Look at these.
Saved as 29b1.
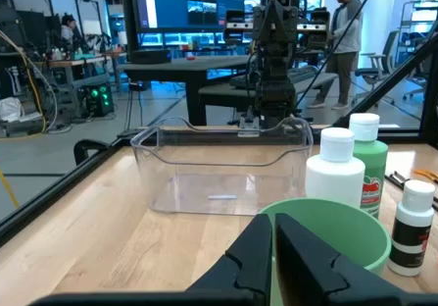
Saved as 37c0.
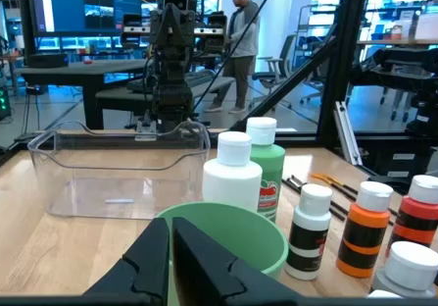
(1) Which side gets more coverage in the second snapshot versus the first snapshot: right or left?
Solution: Right.
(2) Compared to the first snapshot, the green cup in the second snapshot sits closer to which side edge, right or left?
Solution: Left.
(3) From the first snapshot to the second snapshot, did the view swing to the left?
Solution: No.
